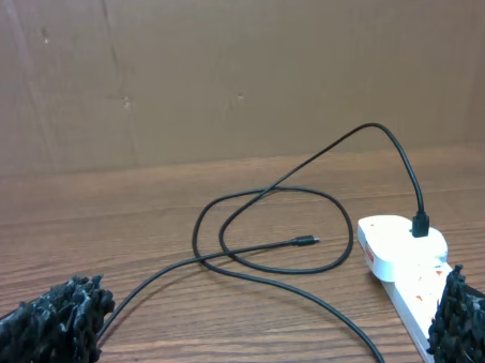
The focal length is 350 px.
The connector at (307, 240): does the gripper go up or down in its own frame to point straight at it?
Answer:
down
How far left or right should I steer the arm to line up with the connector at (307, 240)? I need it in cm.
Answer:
right 3.9 cm
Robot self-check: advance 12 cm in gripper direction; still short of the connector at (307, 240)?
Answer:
yep
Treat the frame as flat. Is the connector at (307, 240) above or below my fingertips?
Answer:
above
